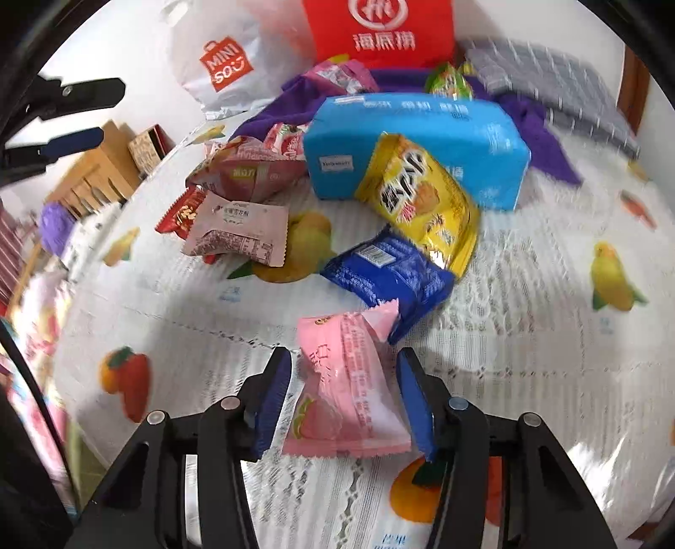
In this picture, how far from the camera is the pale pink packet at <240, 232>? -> about 16.2cm
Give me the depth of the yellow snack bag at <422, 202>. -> about 13.1cm
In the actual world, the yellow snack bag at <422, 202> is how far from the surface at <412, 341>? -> about 7.3cm
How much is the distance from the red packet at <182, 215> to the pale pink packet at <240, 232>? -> about 7.0cm
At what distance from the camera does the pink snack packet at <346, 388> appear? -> about 10.1cm
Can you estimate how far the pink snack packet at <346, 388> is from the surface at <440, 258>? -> about 8.5cm
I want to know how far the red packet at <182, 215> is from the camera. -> about 18.0cm
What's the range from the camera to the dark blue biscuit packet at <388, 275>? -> about 12.8cm
